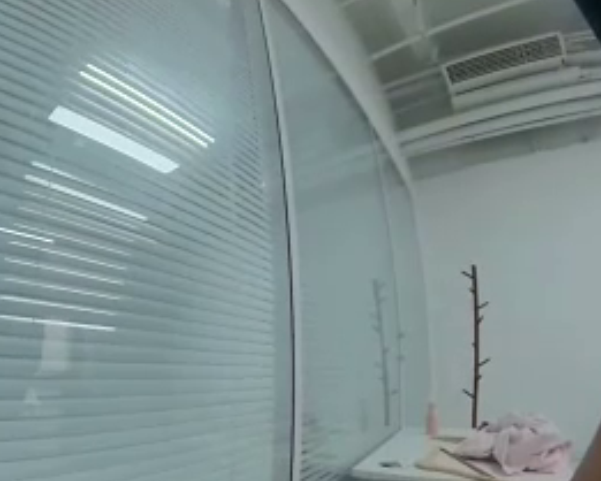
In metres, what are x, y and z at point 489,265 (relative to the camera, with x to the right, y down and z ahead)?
(1.344, 0.135, 2.546)

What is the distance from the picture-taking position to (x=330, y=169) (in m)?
1.21

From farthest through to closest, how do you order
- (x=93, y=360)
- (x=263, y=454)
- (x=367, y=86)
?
(x=367, y=86) → (x=263, y=454) → (x=93, y=360)

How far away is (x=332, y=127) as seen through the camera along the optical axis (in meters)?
1.37

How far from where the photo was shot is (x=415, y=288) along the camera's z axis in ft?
7.12

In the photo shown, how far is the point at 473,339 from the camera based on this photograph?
7.843 ft

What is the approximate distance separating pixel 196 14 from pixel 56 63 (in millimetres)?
453

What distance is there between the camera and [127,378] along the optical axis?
36.4 cm

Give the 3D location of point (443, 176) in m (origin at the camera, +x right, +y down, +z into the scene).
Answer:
(1.103, -0.506, 2.847)

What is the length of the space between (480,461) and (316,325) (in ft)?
1.94

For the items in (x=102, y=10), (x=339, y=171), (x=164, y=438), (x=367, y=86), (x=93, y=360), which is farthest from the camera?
(x=367, y=86)

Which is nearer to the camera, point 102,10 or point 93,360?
point 93,360

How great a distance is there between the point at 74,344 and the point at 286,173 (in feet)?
2.11

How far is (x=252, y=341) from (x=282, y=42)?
39.41 inches

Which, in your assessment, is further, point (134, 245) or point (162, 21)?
point (162, 21)

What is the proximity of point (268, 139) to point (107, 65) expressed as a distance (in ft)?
1.43

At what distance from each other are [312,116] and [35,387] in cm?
112.0

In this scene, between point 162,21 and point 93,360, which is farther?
point 162,21

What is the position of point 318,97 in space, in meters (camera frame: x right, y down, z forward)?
(0.083, -0.518, 1.317)

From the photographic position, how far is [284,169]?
856 mm

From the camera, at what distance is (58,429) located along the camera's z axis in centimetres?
26.6

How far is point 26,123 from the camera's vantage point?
32.2 centimetres

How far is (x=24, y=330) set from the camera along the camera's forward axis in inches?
10.39
